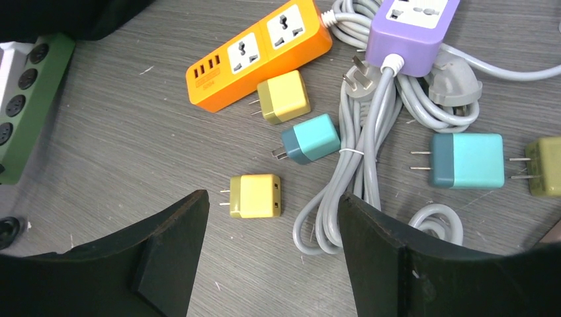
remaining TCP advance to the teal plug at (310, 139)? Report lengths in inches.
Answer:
about 3.4 in
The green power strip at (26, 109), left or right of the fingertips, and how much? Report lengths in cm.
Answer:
left by 35.1 cm
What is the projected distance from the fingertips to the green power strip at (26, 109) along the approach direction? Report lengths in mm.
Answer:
about 233 mm
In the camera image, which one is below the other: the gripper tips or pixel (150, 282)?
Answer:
pixel (150, 282)
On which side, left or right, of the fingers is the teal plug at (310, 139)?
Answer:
right
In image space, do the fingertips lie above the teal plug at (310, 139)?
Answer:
no
